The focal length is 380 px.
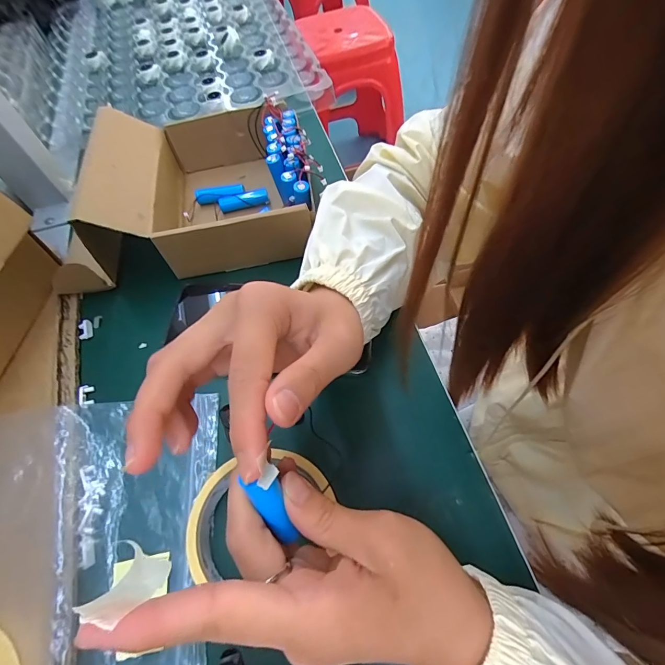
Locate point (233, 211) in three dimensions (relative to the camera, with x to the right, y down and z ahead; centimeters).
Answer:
(-10.2, -12.4, 39.1)

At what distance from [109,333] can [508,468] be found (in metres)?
0.410

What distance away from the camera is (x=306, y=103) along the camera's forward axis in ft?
1.569

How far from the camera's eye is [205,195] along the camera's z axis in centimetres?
38.8

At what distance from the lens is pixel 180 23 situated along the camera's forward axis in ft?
1.998

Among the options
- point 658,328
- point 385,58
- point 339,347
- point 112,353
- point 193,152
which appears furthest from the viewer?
point 385,58

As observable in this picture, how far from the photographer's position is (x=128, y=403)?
0.291 metres

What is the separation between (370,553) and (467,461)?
12.7 cm

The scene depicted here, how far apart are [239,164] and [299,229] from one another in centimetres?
16.6

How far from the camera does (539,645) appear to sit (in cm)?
15.4

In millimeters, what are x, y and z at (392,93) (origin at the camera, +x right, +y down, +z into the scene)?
(192, -766, 1220)

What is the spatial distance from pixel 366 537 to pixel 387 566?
13 mm

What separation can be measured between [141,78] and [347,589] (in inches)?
26.24

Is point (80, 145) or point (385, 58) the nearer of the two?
point (80, 145)

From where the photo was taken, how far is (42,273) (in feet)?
1.110

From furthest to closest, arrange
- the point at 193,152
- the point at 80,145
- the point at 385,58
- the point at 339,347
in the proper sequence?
1. the point at 385,58
2. the point at 80,145
3. the point at 193,152
4. the point at 339,347

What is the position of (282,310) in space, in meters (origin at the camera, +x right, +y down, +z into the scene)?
(-0.023, -0.010, 0.175)

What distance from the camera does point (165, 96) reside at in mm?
499

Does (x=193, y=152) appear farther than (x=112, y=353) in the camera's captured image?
Yes

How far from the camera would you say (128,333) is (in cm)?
33.6

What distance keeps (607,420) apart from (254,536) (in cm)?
20.6

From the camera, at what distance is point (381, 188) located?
11.47 inches

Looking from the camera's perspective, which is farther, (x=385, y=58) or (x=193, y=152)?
(x=385, y=58)
